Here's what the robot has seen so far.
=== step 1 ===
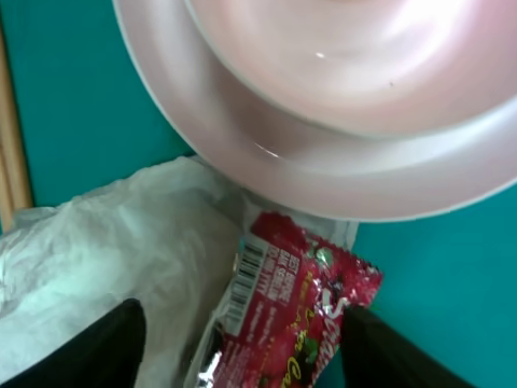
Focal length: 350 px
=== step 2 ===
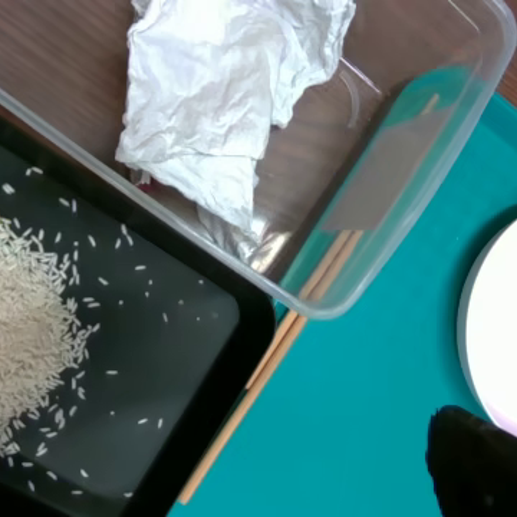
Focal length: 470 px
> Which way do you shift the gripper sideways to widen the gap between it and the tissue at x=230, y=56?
Left
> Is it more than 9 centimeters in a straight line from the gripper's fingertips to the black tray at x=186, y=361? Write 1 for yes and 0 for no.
1
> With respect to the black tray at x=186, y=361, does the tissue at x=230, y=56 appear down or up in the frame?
Up
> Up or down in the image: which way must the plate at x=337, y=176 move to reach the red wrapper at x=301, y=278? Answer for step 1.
Down
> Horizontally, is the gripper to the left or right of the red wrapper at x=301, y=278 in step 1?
Left
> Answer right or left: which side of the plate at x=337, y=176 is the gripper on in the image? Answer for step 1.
Left
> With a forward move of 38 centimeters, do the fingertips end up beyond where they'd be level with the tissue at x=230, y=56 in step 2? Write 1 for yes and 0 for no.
1
